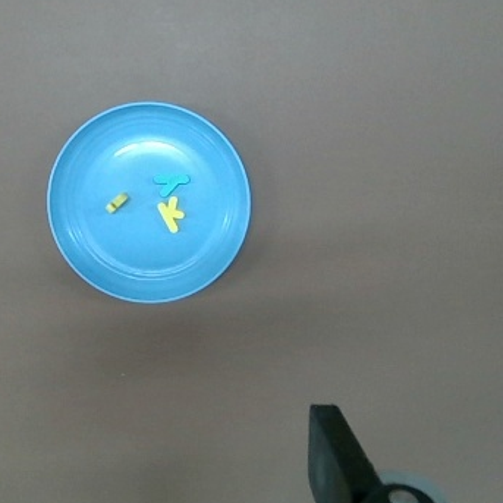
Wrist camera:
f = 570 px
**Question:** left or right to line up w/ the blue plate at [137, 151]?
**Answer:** left

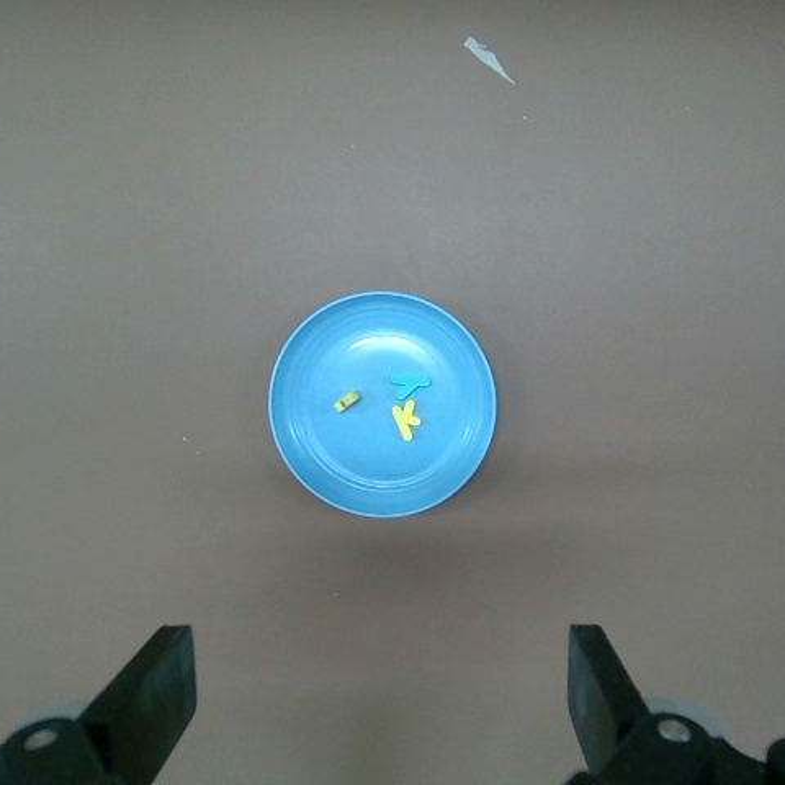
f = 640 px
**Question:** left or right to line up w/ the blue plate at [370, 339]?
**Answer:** left

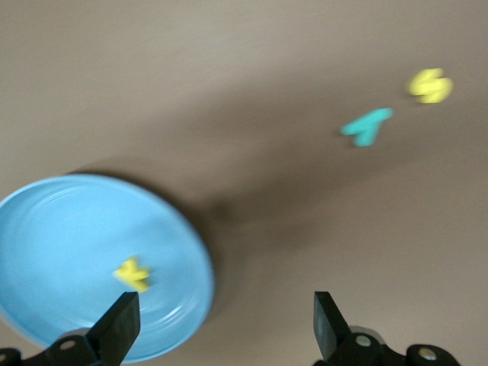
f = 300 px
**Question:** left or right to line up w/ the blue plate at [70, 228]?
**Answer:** left

